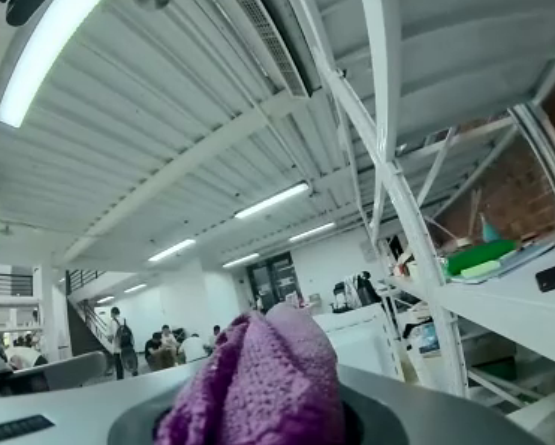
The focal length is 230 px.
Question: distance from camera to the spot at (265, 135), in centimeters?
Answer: 261.0 cm

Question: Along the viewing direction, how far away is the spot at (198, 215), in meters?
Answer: 3.968 m

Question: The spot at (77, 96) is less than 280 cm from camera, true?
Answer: yes

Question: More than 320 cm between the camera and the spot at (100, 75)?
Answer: no

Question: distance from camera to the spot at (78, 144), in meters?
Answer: 1.737 m

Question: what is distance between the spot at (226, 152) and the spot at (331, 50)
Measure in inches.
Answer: 84.6 in

